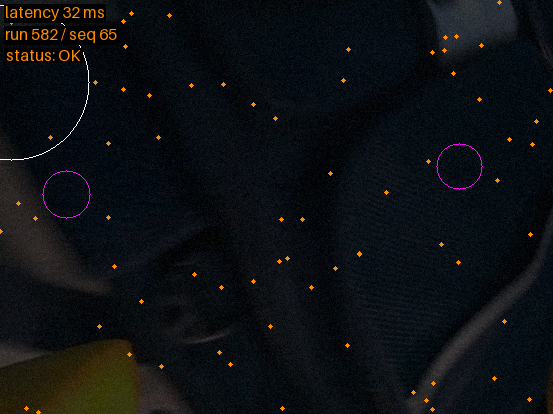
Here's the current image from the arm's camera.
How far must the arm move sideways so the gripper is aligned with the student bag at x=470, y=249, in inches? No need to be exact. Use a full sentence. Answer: The lateral offset of the student bag at x=470, y=249 from the gripper fingertips is 2 in right.
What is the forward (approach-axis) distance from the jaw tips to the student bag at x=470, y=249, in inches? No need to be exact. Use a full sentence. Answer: The along-axis distance from the fingertips to the student bag at x=470, y=249 works out to 5 in.
